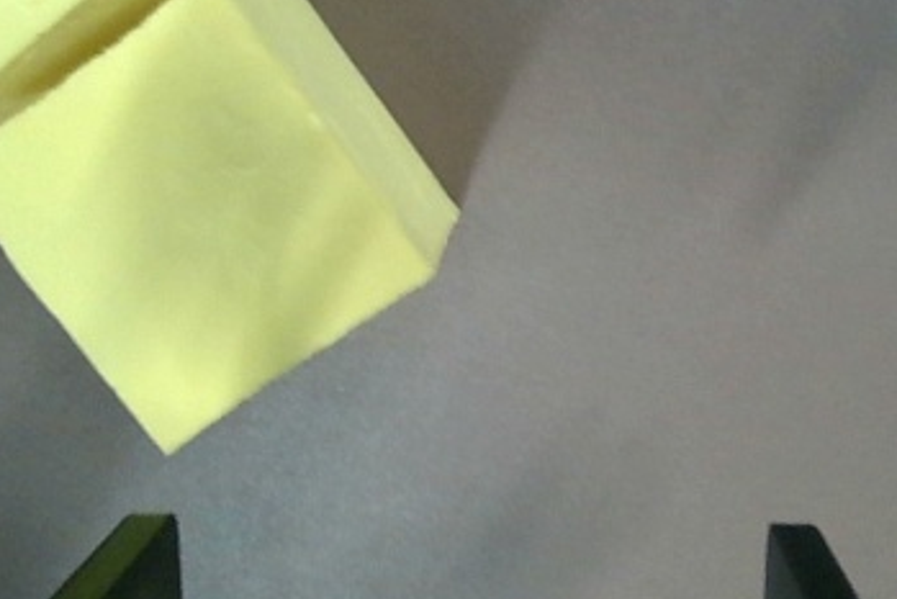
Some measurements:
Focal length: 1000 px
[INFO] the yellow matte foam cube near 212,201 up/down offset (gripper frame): Up: 61 mm.
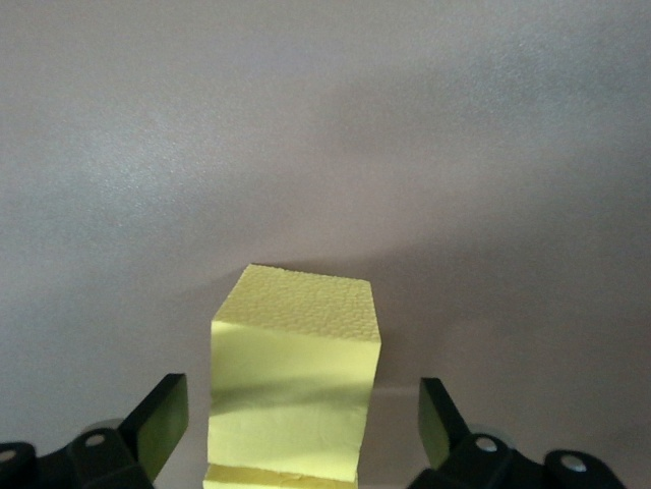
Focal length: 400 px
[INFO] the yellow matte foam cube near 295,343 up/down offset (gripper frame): Up: 31 mm.
